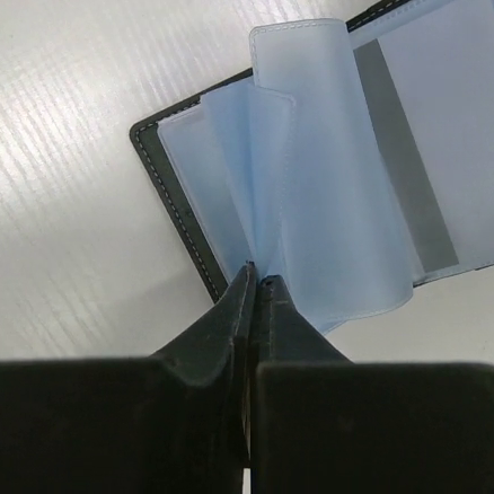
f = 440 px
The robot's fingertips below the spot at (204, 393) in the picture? no
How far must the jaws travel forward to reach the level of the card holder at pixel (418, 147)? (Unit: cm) 3.9
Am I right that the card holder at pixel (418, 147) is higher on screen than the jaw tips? yes
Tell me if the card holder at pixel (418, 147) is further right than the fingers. yes
